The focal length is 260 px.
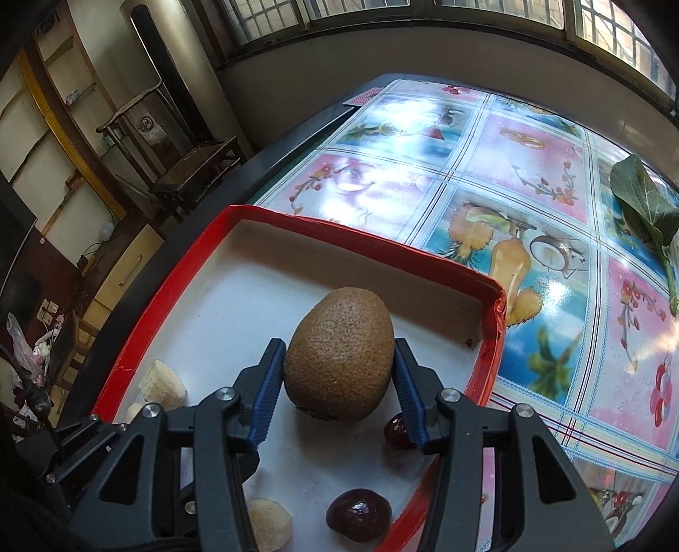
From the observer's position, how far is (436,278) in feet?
0.422

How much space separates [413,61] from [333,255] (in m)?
1.099

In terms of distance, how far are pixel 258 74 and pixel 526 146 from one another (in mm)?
1579

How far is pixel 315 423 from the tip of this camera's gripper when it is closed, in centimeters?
4.0

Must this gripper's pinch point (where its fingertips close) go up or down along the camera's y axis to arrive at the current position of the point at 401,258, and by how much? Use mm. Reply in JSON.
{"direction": "up", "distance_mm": 48}

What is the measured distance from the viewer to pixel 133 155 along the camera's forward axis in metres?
1.001

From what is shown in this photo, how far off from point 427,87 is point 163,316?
0.419m

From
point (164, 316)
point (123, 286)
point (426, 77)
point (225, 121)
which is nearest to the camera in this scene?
point (164, 316)

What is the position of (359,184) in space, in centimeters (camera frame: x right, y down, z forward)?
(2.0, -8.2, 21.4)

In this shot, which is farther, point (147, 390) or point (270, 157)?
point (270, 157)

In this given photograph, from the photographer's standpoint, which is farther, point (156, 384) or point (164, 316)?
point (164, 316)

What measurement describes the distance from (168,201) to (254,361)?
4.405 feet

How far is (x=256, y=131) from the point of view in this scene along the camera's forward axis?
1.572 metres

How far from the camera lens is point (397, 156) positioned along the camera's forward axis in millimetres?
223

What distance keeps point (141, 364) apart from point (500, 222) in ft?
0.954

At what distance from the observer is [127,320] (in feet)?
0.631

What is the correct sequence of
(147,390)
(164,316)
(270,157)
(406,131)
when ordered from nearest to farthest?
(147,390) < (164,316) < (406,131) < (270,157)

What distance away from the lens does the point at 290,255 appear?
0.178 m

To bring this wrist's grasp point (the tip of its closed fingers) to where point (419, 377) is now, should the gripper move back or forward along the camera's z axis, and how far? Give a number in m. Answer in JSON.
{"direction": "back", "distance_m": 0.044}

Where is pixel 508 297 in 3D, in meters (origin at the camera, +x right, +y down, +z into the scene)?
(0.102, 0.010, 0.131)

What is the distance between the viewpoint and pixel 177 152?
115.3cm

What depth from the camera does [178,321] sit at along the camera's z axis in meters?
0.172

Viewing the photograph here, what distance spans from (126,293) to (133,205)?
1.694 metres

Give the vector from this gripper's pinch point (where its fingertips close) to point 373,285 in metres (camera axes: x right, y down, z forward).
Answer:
(0.020, -0.033, 0.021)

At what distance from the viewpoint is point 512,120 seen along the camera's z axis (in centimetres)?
21.1

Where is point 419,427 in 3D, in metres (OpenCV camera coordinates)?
(0.024, 0.043, 0.065)
